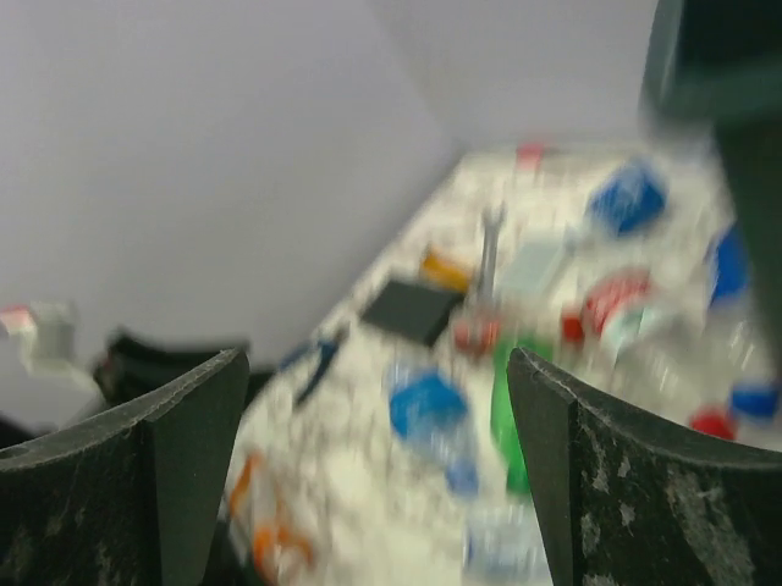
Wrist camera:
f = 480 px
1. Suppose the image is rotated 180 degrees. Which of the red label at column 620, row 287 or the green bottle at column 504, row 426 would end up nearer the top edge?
The green bottle
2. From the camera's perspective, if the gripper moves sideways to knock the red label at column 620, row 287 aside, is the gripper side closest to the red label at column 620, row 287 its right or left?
Right
